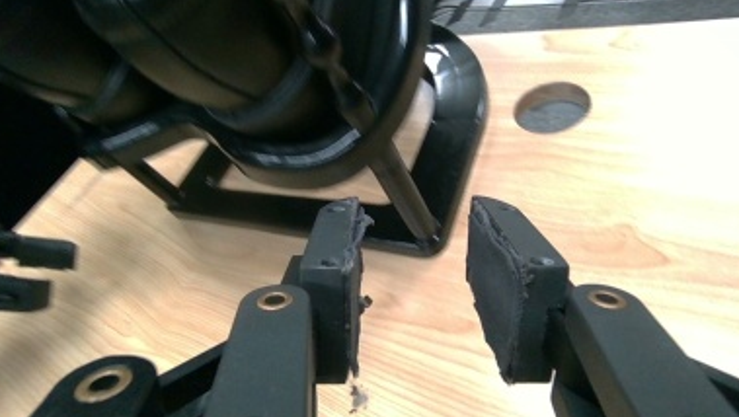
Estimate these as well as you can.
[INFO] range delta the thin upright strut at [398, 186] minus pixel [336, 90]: 4.3 cm
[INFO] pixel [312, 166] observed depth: 19.0 cm
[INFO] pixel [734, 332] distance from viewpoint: 17.5 cm
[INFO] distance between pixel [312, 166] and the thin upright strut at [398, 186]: 4.7 cm
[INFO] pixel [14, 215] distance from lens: 54.8 cm
